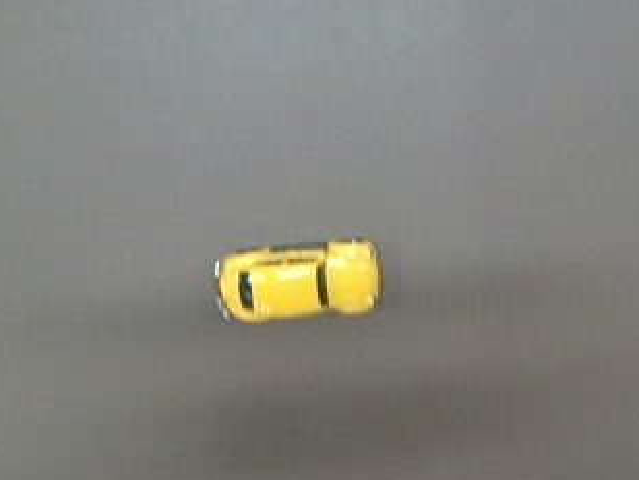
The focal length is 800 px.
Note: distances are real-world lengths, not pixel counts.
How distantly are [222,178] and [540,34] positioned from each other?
23.0 centimetres

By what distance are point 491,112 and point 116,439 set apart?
0.345 m

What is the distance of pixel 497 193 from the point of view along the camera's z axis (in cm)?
53.8

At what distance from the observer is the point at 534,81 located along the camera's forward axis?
526 mm

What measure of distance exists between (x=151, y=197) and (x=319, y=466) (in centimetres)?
22.3

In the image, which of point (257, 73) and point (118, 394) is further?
point (118, 394)

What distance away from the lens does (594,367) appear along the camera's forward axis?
55.6cm

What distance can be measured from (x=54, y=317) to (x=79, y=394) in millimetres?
57

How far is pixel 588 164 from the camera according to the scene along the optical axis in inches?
21.02

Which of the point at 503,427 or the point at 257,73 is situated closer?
the point at 257,73

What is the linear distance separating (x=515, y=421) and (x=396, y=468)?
0.304 ft

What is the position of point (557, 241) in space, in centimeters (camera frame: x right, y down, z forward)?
(16.3, 0.1, 54.2)

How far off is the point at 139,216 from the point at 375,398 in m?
0.205

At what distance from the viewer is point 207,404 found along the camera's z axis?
56.6 cm

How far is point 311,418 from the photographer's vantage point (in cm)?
56.6

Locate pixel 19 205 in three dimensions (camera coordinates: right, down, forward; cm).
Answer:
(-20.0, -2.2, 54.7)

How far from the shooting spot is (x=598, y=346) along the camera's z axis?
553 millimetres

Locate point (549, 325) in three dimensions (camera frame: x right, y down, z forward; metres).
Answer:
(0.161, 0.060, 0.552)

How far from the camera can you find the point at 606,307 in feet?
1.800

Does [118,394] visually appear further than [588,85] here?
Yes

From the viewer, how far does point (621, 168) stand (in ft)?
1.751
